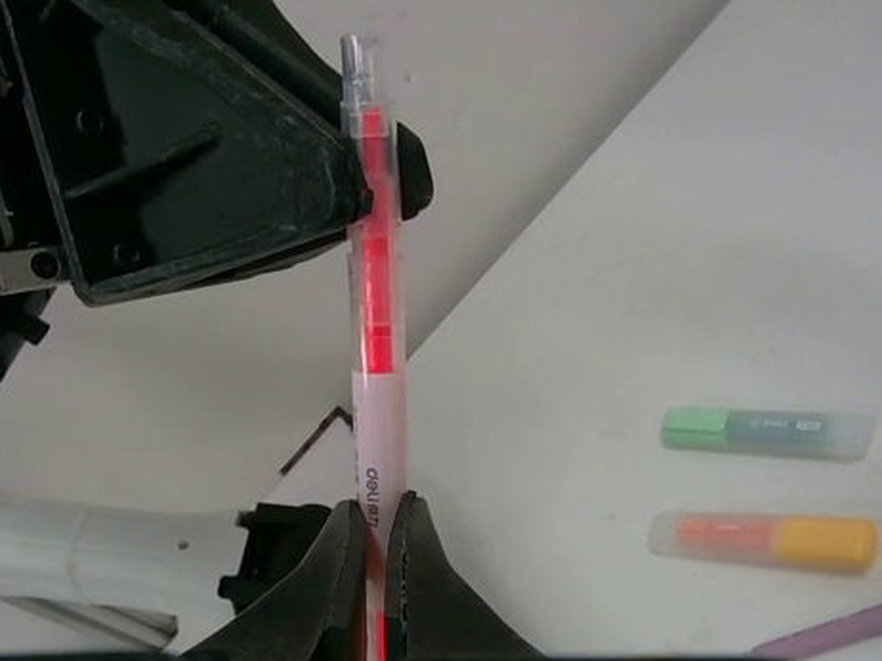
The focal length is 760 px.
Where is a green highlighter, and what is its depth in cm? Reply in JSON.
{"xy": [819, 436], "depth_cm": 39.2}
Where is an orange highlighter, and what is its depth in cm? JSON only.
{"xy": [798, 541], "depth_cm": 36.3}
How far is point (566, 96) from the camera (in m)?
0.709
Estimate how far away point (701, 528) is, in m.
0.409
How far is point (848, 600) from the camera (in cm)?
34.7
